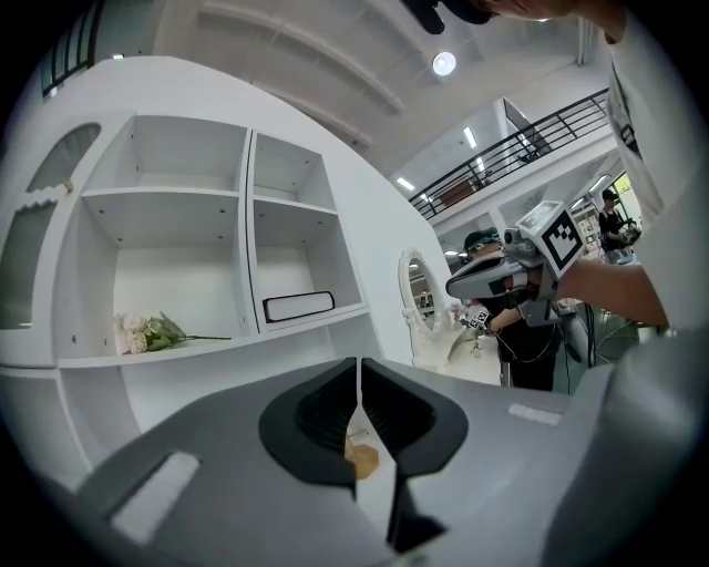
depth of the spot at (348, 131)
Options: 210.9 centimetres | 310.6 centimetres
310.6 centimetres
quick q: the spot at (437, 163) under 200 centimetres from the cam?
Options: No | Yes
No
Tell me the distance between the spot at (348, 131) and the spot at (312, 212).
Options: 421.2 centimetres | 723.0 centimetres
421.2 centimetres
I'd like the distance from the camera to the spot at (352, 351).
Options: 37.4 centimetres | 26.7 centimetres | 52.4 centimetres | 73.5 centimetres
52.4 centimetres
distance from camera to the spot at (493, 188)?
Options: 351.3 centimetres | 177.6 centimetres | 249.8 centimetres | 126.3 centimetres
249.8 centimetres
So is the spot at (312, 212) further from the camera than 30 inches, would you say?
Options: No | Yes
No
